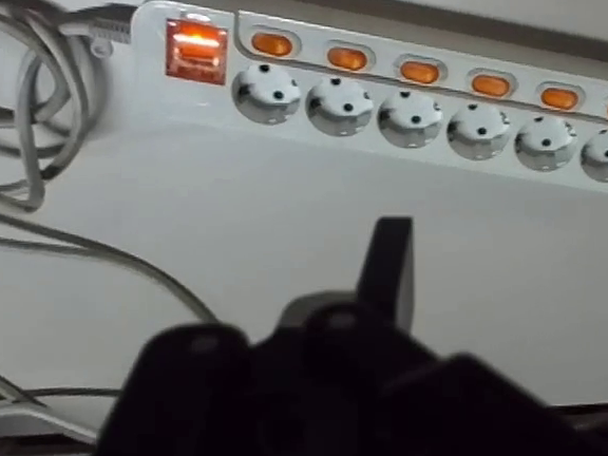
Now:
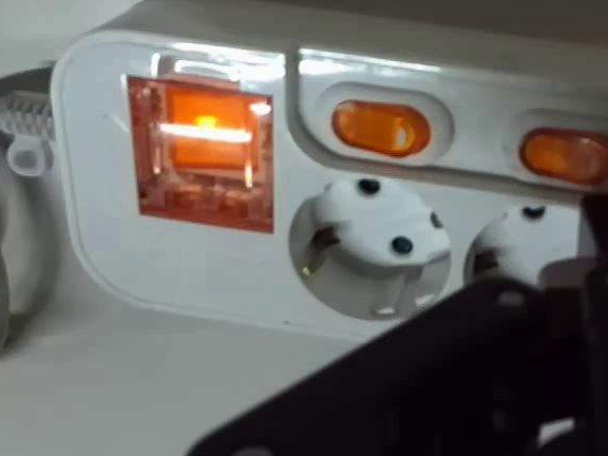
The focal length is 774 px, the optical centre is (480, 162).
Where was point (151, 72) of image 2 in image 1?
[176, 17]
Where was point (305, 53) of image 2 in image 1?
[241, 12]
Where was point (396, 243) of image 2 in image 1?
[275, 94]
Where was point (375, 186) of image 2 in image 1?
[267, 68]
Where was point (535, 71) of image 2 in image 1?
[334, 24]
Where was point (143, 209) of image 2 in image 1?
[167, 73]
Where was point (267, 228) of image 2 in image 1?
[221, 83]
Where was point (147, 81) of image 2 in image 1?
[174, 20]
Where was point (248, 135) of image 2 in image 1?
[216, 44]
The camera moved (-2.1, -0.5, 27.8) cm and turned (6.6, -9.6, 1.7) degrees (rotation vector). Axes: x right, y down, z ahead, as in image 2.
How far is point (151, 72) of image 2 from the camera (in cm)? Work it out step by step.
Same point in image 1: (176, 17)
Lens distortion: small
Corrected for the turn = (176, 17) rotated by (-6.6, 9.6, -1.7) degrees = (318, 119)
Shift in x = 318 - 151 = 167 px
Pixels from centre = 318 - 480 = -162 px
Depth = (focal length × move right - pixels from centre × move ahead) / shift = (774 × (-2.1) - (-162) × 27.8) / 167 = (-1625.4 - (-4503.6)) / 167 = 2878.2 / 167 = 17.2 cm
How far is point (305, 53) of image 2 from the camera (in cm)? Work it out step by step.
Same point in image 1: (241, 12)
Lens distortion: small
Corrected for the turn = (241, 12) rotated by (-6.6, 9.6, -1.7) degrees = (377, 112)
Shift in x = 377 - 305 = 72 px
Pixels from centre = 377 - 480 = -103 px
Depth = (focal length × move right - pixels from centre × move ahead) / shift = (774 × (-2.1) - (-103) × 27.8) / 72 = (-1625.4 - (-2863.4)) / 72 = 1238 / 72 = 17.2 cm
